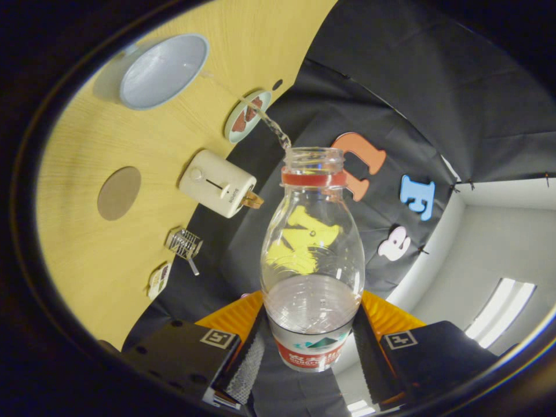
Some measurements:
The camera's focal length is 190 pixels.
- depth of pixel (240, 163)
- 74.6 centimeters
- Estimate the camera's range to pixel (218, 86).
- 26.2 centimeters
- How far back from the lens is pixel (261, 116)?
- 58.4 centimeters
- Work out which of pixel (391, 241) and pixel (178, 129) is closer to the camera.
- pixel (178, 129)
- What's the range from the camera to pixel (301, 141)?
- 76.7 centimeters
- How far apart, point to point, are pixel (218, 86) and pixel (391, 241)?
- 122.0 centimeters
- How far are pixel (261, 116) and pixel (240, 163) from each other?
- 24.0 centimeters
